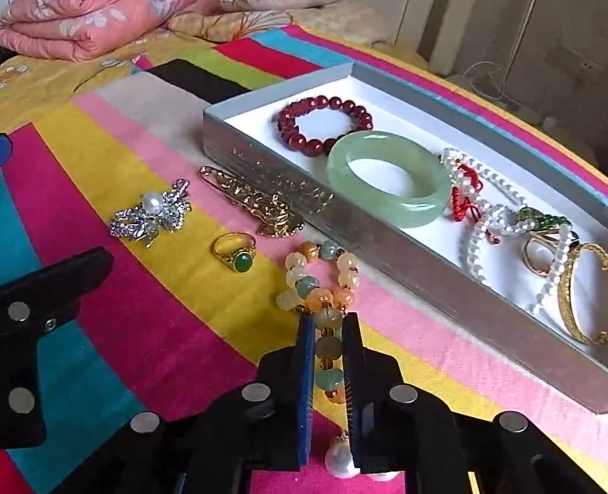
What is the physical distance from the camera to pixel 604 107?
70.9 cm

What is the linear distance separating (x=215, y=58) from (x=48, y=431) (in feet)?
1.21

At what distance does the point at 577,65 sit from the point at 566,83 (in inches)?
2.85

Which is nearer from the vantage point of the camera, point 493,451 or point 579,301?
point 493,451

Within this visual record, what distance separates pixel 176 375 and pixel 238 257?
0.197ft

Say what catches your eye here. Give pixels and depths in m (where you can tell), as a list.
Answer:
- red bead bracelet (325,123)
- silver tray (437,283): 0.152 m
- multicolour bead bracelet (322,283)
- gold bangle (589,291)
- green stone (244,263): 0.162 m
- green jade bangle (389,177)

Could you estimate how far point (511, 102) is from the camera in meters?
0.84

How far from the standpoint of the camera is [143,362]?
12.9 centimetres

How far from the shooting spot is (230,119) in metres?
0.22

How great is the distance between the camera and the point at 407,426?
69 millimetres

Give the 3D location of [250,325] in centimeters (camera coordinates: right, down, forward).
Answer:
(-2.3, 3.3, 14.7)

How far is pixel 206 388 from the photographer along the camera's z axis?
126 millimetres

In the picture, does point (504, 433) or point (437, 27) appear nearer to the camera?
point (504, 433)

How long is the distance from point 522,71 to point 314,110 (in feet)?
3.10

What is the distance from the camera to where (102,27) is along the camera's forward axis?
2.334ft

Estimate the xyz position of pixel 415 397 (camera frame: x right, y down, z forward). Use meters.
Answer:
(0.025, 0.035, 0.074)

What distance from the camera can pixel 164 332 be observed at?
14.0cm
